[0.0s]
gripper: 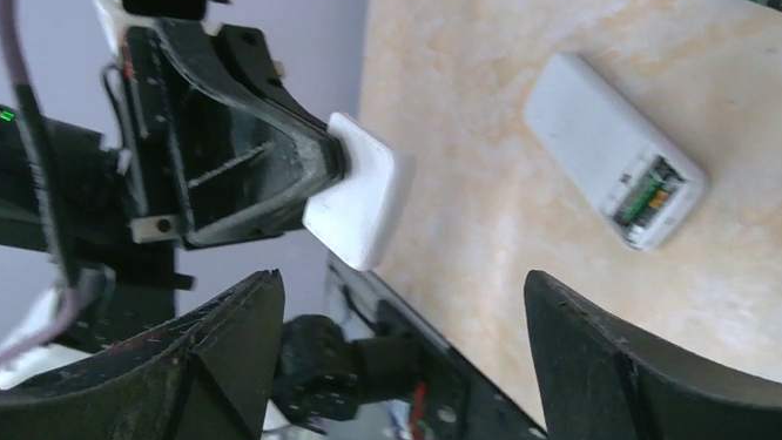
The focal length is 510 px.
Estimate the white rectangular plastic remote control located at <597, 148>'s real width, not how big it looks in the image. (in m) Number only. 0.05
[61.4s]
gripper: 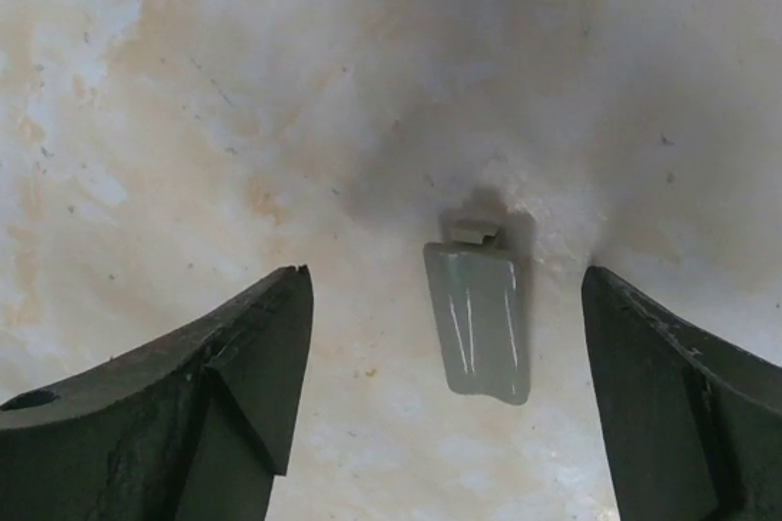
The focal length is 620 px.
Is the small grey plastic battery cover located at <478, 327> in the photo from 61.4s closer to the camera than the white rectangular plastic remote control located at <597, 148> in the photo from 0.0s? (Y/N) Y
